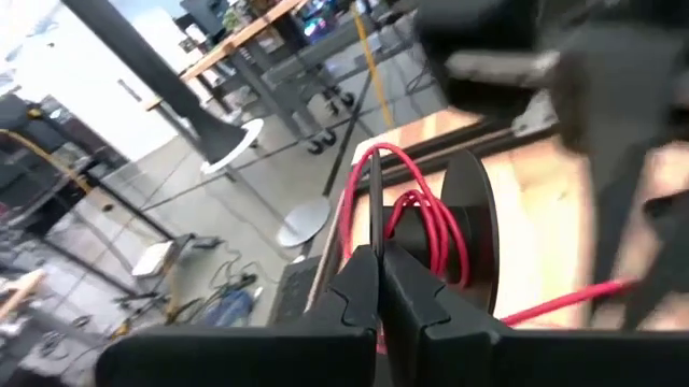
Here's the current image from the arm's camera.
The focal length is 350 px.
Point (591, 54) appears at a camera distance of 0.1 m.
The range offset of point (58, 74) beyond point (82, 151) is 2.4 m.
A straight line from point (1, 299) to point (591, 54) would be 2.4 m long.
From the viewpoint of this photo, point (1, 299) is 1.6 m away.
